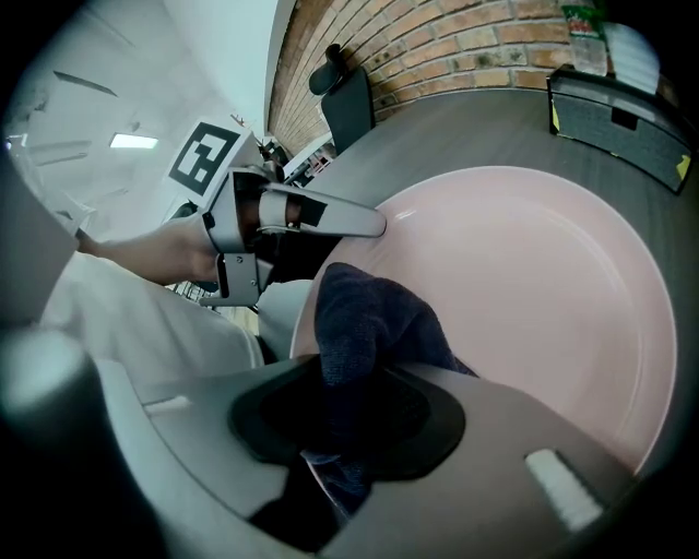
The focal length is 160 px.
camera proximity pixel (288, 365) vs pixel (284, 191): pixel (288, 365)
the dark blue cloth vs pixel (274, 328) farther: pixel (274, 328)
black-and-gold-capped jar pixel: not found
